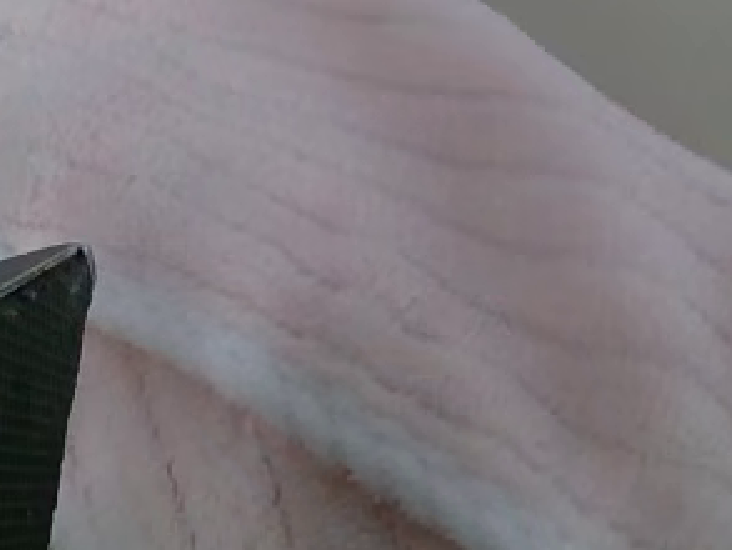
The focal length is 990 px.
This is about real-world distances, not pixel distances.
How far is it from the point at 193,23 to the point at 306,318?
2.34 inches

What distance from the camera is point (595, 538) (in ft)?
0.380

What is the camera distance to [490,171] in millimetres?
143

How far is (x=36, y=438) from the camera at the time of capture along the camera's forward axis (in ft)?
0.280

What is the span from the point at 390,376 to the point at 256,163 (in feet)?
0.131

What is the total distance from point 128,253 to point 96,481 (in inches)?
1.22

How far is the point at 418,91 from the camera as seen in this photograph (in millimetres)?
152

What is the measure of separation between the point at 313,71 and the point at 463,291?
46mm

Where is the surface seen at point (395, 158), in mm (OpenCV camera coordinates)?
(4, -17, 147)

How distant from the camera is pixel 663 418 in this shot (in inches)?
4.76

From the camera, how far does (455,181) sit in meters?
0.144

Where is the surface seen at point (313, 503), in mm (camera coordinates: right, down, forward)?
(-7, 29, 126)

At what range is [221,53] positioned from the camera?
15.8cm

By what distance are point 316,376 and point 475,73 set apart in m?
0.055

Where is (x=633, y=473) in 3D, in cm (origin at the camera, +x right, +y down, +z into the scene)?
(3.2, 2.3, 11.9)

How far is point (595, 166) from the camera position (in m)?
0.143

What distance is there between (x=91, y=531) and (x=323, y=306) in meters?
0.042

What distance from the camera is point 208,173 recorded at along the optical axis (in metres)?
0.145
